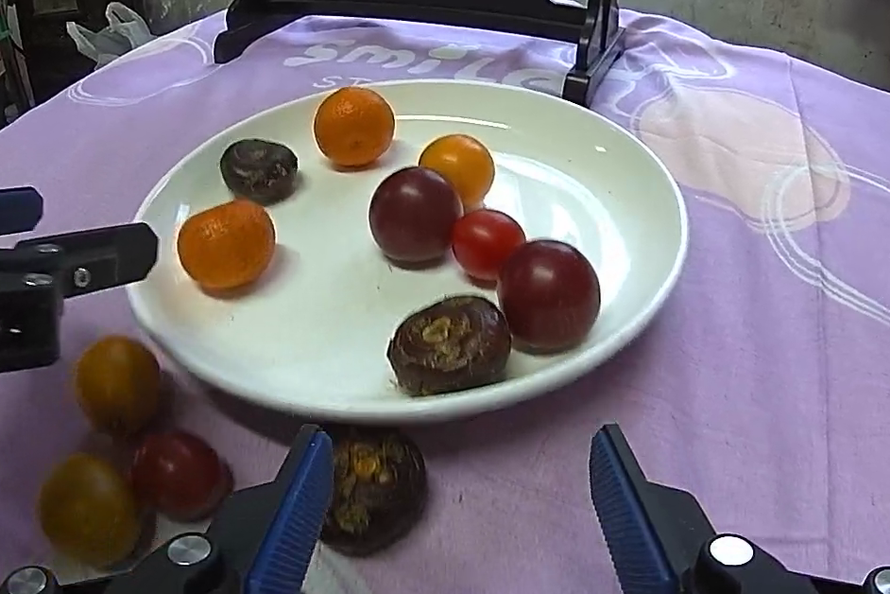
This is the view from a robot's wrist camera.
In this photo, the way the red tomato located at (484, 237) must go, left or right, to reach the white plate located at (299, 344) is left.
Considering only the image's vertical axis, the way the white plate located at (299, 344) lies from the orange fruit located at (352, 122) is down.
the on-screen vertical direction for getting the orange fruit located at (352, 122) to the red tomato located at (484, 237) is down
